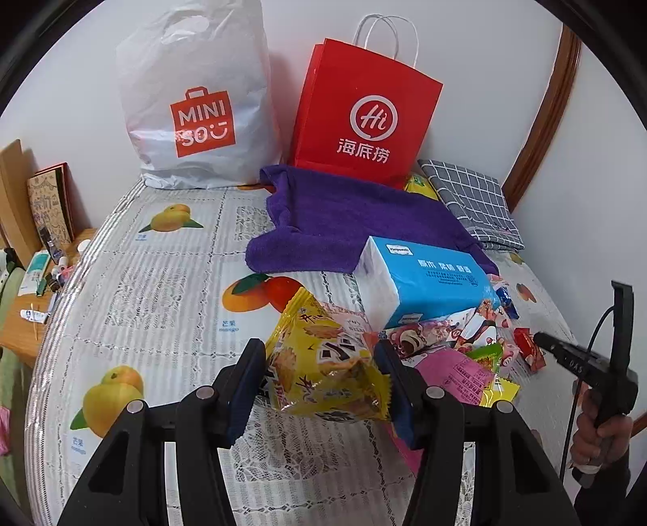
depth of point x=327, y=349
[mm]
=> Roughly 94 millimeters.
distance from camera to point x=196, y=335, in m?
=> Roughly 0.184 meters.
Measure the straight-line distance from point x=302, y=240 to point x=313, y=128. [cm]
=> Roughly 22.9 centimeters.
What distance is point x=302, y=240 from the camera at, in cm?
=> Roughly 24.6 centimeters.
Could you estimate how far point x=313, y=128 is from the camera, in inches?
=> Roughly 13.7 inches.
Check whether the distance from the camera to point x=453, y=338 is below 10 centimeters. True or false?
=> False.
